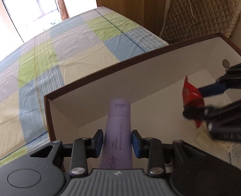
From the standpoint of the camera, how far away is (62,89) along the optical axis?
0.15 metres

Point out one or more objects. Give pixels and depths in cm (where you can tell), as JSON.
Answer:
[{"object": "open box", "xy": [102, 71], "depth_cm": 15.8}, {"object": "packet", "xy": [192, 95], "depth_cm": 15.8}, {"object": "purple tube", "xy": [118, 122], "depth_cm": 14.3}, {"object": "paper label", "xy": [236, 151]}]

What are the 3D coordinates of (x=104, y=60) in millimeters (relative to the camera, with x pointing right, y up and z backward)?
(-41, 94, -327)

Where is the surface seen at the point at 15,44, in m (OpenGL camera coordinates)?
(-1.240, 0.648, -1.120)

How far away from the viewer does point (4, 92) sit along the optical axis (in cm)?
30.2

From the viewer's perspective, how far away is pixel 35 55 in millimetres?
372

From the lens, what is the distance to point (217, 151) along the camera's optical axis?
189 mm

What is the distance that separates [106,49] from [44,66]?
0.606 ft

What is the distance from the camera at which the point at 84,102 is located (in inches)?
7.25

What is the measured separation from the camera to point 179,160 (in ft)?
0.23

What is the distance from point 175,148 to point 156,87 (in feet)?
0.58

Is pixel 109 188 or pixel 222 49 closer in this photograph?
pixel 109 188

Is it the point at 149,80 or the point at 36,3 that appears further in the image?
the point at 36,3

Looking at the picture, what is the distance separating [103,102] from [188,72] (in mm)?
193

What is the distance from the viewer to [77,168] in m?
0.06

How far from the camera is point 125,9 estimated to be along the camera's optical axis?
61.7cm

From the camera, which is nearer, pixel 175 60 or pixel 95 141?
pixel 95 141

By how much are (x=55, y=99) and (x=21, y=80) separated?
281 millimetres
